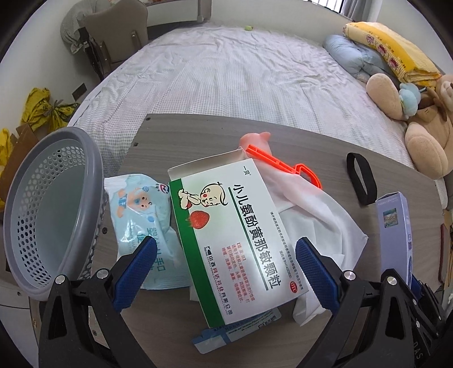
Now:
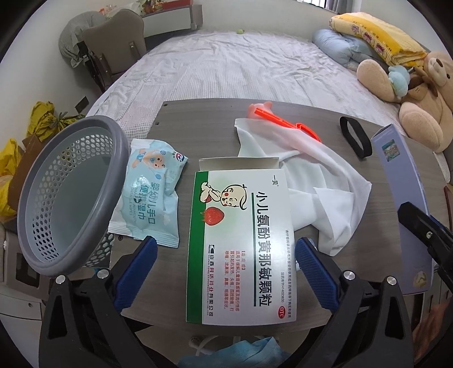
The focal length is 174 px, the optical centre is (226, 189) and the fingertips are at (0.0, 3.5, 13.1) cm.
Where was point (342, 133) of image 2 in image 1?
[347, 171]
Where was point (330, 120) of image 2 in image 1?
[335, 153]
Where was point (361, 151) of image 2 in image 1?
[364, 195]
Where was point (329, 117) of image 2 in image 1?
[335, 148]
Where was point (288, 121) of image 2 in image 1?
[287, 163]
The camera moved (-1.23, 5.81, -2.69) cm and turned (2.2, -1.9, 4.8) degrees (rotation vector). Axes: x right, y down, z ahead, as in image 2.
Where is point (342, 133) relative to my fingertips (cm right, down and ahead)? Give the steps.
In image 1: (347, 171)
Lens distortion: too large to triangulate
Depth by eye ≈ 22.4 cm
Right of the camera ≈ 18.6 cm
Down from the camera ≈ -9.0 cm
From the fingertips = (right, down, depth) - fingertips = (18.6, -9.0, 22.4) - (0.0, 3.5, 13.1) = (18.6, -12.5, 9.3) cm
Between the fingers? no
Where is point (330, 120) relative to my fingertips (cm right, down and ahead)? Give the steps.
In image 1: (335, 153)
Lens distortion: too large to triangulate
Depth by eye ≈ 23.7 cm
Right of the camera ≈ 17.3 cm
Down from the camera ≈ -11.6 cm
From the fingertips = (right, down, depth) - fingertips = (17.3, -11.6, 23.7) - (0.0, 3.5, 13.1) = (17.3, -15.1, 10.6) cm
Between the fingers? no
